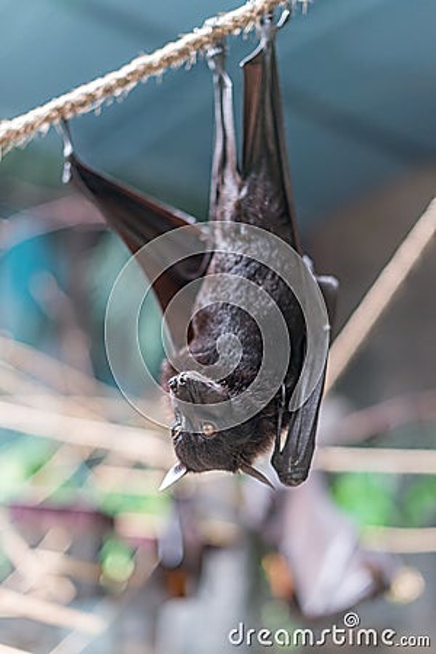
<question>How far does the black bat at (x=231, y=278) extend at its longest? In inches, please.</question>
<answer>11.8 in</answer>
